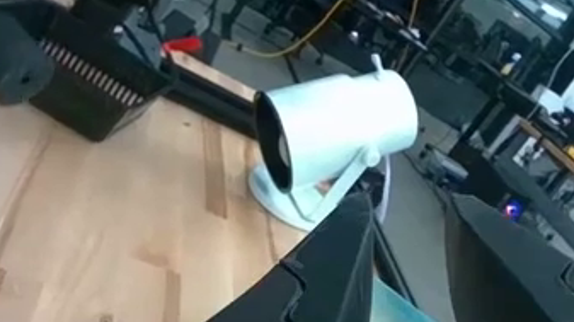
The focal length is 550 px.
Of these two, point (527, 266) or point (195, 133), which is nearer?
point (527, 266)

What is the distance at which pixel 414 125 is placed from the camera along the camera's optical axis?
58.6 cm

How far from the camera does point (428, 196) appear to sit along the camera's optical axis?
3.72m

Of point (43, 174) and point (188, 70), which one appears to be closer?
point (43, 174)

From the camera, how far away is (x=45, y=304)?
1.147 ft

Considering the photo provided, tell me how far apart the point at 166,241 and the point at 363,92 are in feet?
0.79

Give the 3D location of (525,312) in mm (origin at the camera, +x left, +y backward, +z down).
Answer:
(-30, -68, 19)

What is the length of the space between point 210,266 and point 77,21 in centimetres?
31.1

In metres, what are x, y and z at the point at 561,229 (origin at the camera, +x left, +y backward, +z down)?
(-1.557, -2.989, 0.392)

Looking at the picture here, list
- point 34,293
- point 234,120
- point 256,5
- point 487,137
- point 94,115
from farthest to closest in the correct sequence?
1. point 256,5
2. point 487,137
3. point 234,120
4. point 94,115
5. point 34,293

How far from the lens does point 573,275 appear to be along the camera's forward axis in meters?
0.07

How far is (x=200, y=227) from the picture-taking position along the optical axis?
1.634 feet

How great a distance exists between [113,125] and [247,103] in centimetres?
26.6

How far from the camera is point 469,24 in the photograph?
13.785ft

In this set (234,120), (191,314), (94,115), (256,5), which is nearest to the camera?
(191,314)

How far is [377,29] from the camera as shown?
4040 millimetres

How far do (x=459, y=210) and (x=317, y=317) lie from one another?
4.5 centimetres

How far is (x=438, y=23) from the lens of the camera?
4.19 meters

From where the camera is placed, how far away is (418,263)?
277.2 cm

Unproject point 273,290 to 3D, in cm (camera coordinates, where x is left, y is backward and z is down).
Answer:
(0.1, -7.0, 1.6)

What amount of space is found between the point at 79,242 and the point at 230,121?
331 mm

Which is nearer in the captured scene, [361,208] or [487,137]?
[361,208]

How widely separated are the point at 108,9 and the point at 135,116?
0.462 feet
